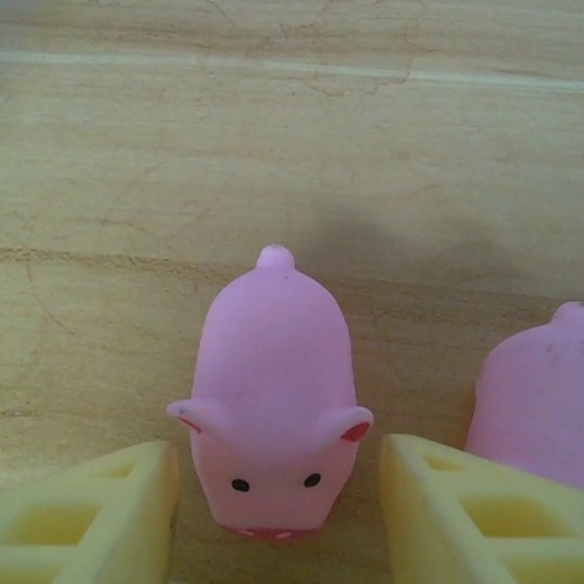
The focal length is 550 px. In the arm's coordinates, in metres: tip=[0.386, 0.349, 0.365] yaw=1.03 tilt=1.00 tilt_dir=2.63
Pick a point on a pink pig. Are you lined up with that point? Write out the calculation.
Pink pig: at (272, 382)
Spot straight below the gripper: (279, 463)
Gap right in the image ≈ -0.001 m
Gap up in the image ≈ 0.011 m
Image right, in the arm's axes = (cos(yaw), sin(yaw)) = (cos(1.03), sin(1.03)) = (0.515, 0.857)
Image up, in the arm's axes = (-sin(yaw), cos(yaw)) = (-0.857, 0.515)
Move = gap right × image right + gap up × image up = -0.001 × (0.515, 0.857) + 0.011 × (-0.857, 0.515) = (-0.010, 0.005) m
Target = tip + move = (0.386, 0.349) + (-0.010, 0.005) = (0.376, 0.354) m
Length of the move = √((-0.010)² + 0.005²) = 0.011 m
Lined up (within 0.02 m)? 0.011 < 0.02, so yes
